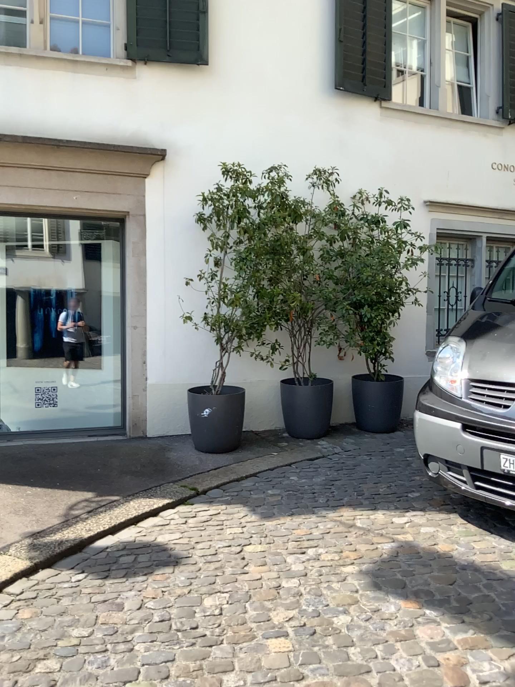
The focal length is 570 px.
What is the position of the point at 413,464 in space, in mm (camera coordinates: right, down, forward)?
(1251, 994, 4625)

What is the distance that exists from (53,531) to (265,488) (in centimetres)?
148

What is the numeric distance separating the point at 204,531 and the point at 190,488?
73 centimetres

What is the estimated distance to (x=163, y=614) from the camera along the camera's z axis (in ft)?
8.22

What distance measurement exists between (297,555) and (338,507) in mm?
777

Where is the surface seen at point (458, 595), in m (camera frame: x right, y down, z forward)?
(0.90, 1.15, 2.58)

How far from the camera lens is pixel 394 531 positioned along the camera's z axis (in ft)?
10.9

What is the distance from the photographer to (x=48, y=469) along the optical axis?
452 centimetres

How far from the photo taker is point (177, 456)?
16.0ft

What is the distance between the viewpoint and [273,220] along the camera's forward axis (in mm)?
4938

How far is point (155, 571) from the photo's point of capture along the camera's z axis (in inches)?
114

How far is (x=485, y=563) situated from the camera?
9.51 feet

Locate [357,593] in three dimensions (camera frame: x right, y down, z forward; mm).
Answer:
(452, 1159, 2631)

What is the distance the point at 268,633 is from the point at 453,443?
1677 millimetres

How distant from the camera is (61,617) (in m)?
2.50

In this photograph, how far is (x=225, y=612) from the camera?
2.51 metres
